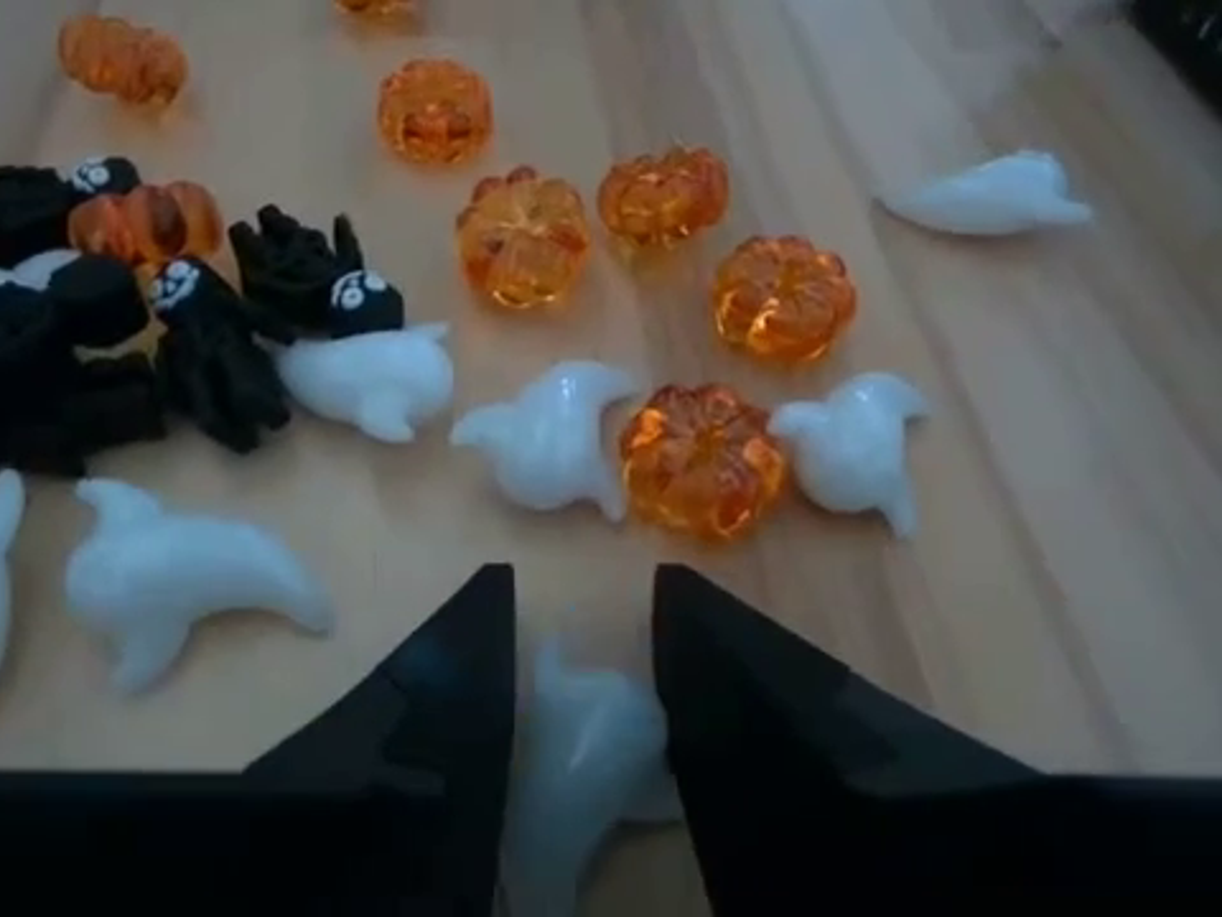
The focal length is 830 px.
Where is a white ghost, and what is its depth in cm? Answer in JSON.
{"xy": [169, 569], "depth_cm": 10.3}
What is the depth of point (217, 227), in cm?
13.5
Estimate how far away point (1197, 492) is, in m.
0.130
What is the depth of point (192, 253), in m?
0.132
